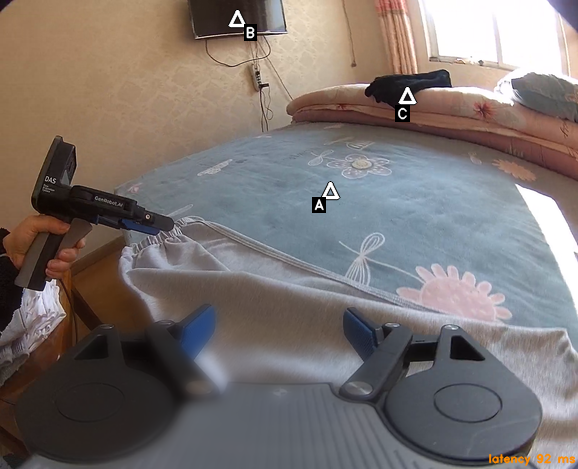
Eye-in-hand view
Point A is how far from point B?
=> 161.5cm
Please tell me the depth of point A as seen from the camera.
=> 54.6cm
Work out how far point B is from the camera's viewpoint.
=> 127.0cm
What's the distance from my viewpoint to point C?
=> 83.2cm
